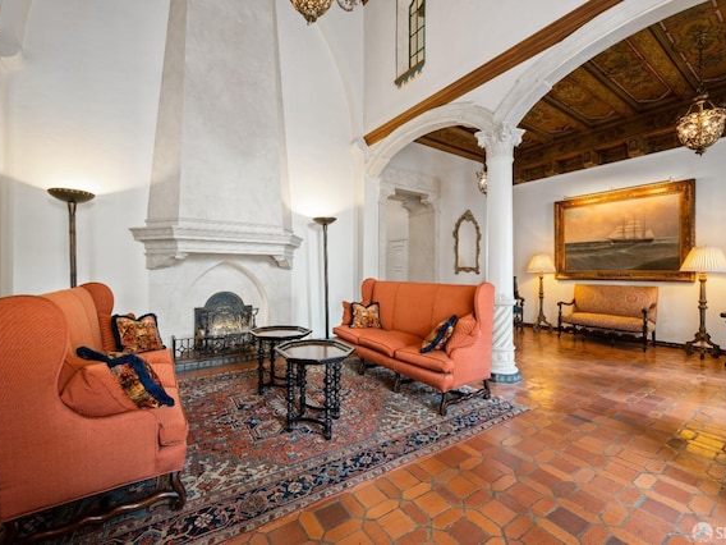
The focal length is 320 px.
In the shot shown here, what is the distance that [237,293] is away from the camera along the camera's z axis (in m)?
5.02

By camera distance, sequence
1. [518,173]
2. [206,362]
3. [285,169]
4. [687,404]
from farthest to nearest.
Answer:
[518,173] > [285,169] > [206,362] > [687,404]

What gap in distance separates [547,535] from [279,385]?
251 centimetres

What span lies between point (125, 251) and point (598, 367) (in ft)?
20.8

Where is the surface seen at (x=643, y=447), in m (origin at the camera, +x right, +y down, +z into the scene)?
(2.00, 1.24, 2.26)

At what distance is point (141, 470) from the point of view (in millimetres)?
1596

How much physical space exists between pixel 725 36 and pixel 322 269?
584cm

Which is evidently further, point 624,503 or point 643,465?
point 643,465

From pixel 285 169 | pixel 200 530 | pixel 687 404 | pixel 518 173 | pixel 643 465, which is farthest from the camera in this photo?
pixel 518 173

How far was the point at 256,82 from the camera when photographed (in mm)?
4739

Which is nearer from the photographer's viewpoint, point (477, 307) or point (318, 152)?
point (477, 307)

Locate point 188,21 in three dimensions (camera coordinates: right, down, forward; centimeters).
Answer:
(-229, -330, 429)

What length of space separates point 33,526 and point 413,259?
709 cm

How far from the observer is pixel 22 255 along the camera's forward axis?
12.3 feet

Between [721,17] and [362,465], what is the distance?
17.9ft

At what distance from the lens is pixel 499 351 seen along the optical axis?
3.68m

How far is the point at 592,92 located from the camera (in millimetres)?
4714

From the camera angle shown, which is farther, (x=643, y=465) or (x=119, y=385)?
(x=643, y=465)

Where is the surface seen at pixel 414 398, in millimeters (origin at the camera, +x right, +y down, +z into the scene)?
(508, 1226, 3139)

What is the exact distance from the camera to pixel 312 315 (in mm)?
5633

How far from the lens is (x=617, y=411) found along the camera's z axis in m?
2.83

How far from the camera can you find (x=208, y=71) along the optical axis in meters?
4.43

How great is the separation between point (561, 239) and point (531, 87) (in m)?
4.16
